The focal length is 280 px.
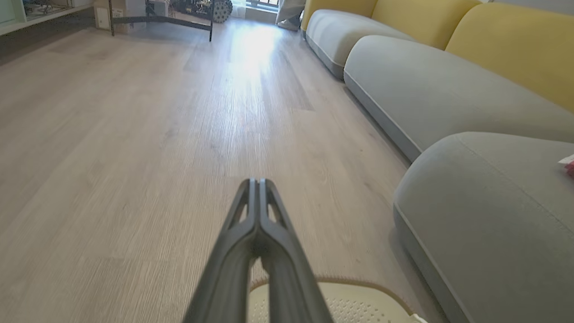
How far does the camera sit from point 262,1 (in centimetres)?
349.4

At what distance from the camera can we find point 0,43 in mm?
1309

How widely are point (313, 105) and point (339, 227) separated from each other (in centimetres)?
84.5

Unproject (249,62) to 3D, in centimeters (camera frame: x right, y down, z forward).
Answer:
(-26.5, -69.0, 188.4)

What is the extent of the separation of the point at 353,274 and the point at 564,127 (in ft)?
2.759

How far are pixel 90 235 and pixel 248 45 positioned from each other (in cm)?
202.7

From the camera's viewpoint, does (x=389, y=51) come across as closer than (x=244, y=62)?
Yes

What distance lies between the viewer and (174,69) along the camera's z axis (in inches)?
58.29

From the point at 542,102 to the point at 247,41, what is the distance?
79.29 inches

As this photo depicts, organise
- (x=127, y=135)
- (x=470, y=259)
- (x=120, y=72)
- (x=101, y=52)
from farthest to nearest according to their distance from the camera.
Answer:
(x=101, y=52) > (x=120, y=72) > (x=127, y=135) > (x=470, y=259)

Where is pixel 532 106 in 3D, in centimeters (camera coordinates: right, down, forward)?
(80.4, -18.1, 92.8)

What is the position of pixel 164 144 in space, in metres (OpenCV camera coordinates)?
(-0.419, -0.057, 0.904)

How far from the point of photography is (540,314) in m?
0.400

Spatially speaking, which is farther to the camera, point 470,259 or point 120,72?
point 120,72

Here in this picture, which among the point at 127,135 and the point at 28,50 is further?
the point at 28,50

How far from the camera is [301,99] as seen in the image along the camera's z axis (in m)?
1.505

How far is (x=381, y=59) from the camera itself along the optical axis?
1.384 meters

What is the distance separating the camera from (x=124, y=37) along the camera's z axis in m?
1.798

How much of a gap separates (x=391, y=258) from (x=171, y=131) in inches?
32.11

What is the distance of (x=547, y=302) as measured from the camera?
0.395m

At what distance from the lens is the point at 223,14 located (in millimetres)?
2913

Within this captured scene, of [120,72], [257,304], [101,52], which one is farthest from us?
[101,52]

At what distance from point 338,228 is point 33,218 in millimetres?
750
